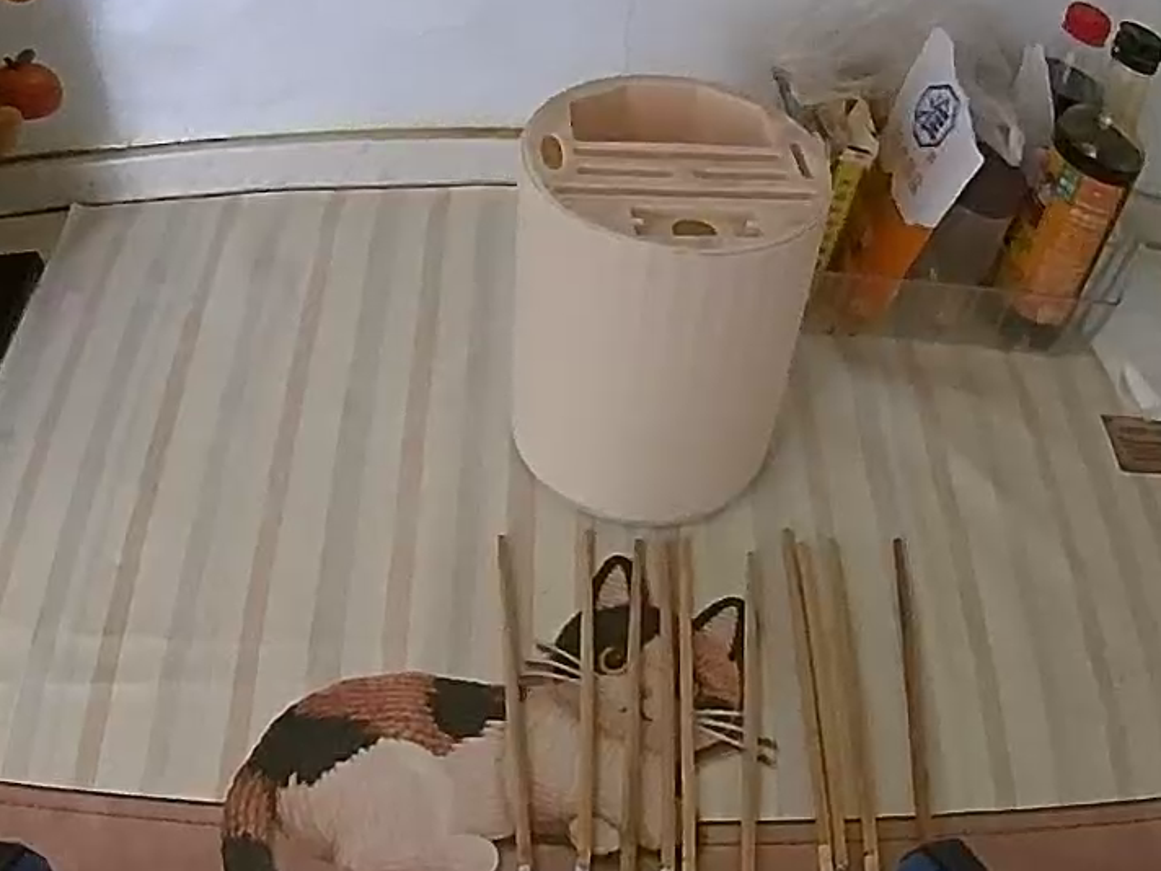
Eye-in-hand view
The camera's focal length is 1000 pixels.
Side to side, the width of the cream utensil holder is about 13.6 centimeters.
Ranking the cream utensil holder and the cat-print placemat by depth, the farther comes out as the cat-print placemat.
The distance from the cat-print placemat at (242, 473) to the cream utensil holder at (669, 201) is 30.5 centimeters.
